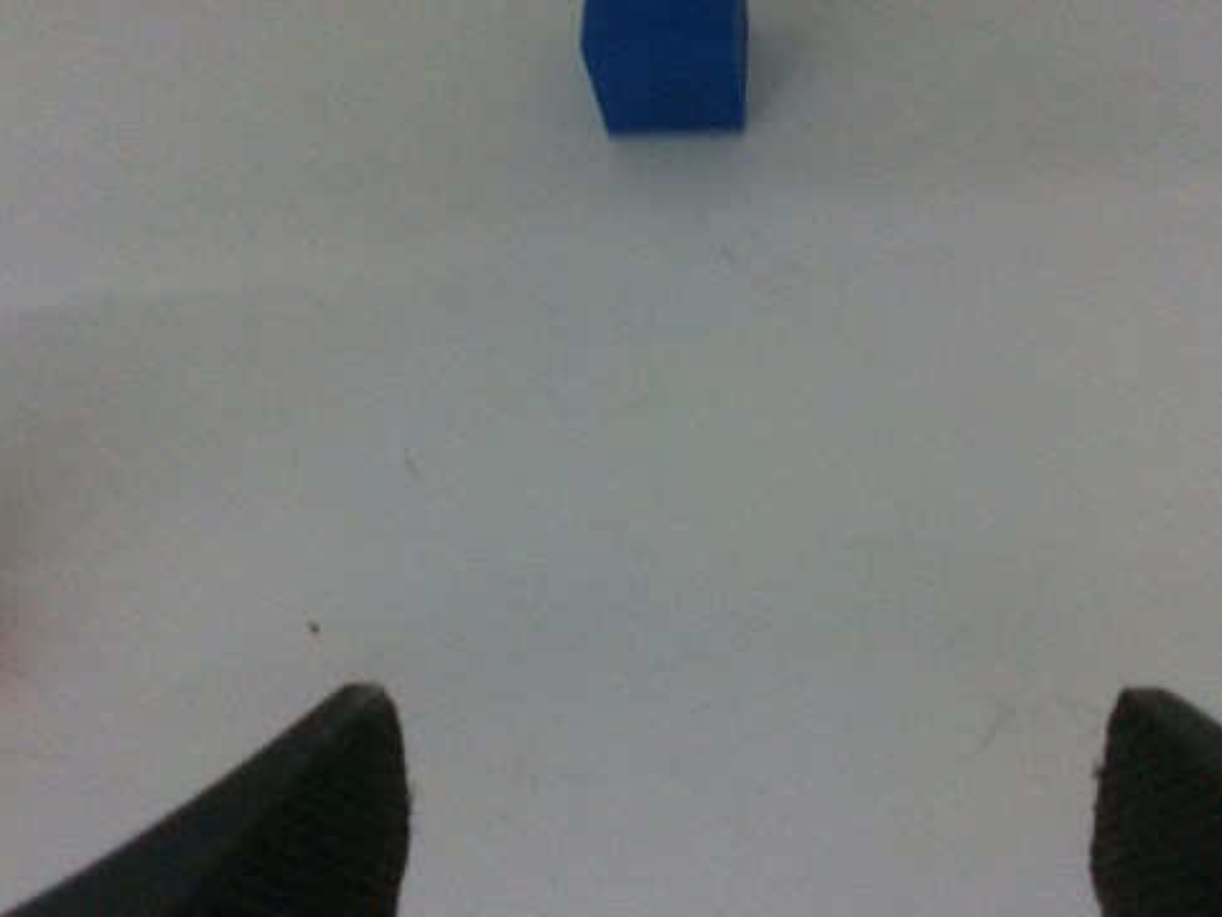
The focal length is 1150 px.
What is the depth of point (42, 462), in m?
0.409
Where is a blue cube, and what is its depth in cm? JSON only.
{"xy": [668, 62], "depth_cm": 37.3}
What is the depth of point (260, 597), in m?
0.379
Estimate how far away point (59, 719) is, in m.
0.373
